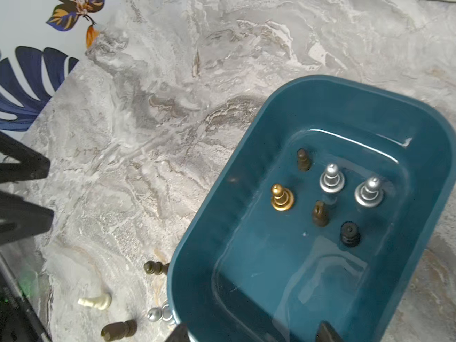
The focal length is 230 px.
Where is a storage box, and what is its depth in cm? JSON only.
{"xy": [346, 103], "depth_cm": 22.2}
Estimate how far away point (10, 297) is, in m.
0.333
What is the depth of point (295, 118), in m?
0.258
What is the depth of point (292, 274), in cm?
23.4
